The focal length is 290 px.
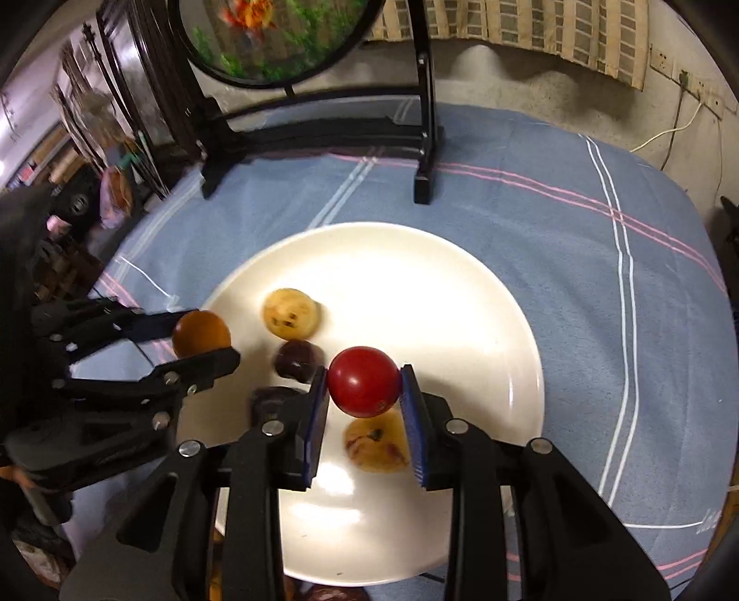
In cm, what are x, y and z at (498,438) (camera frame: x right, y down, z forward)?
(7.7, 7.9, 13.8)

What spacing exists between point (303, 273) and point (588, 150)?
15.96 inches

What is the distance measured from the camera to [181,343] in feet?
0.456

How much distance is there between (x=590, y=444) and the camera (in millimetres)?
125

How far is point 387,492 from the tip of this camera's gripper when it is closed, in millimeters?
81

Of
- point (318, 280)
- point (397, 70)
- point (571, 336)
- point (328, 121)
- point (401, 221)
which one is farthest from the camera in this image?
point (397, 70)

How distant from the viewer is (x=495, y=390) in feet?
0.503

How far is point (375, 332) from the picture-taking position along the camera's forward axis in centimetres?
20.0

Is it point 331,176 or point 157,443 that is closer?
point 157,443

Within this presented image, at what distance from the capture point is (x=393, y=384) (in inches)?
4.13

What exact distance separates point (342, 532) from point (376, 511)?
0.086ft

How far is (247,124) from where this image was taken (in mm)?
492

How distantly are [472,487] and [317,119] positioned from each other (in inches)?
15.36

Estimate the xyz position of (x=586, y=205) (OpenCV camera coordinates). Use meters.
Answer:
(0.229, -0.100, 0.216)

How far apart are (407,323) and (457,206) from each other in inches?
5.51

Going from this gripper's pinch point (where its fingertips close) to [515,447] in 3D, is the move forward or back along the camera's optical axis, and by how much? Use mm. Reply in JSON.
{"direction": "back", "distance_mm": 62}

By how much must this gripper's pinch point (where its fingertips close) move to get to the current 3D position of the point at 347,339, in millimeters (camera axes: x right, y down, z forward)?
(-14, -10, 73)

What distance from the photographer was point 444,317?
0.191 m

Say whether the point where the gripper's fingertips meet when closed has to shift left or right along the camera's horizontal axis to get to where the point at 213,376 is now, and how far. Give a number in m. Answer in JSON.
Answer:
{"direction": "left", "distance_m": 0.081}

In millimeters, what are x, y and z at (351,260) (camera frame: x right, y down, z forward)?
(-11, -32, 225)

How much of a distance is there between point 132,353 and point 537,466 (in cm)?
35.9

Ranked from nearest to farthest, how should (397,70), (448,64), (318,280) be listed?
(318,280), (448,64), (397,70)

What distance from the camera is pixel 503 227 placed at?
0.757 ft

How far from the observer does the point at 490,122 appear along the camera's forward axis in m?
0.328

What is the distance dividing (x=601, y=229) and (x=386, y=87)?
10.37 inches

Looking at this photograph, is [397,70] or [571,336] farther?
[397,70]
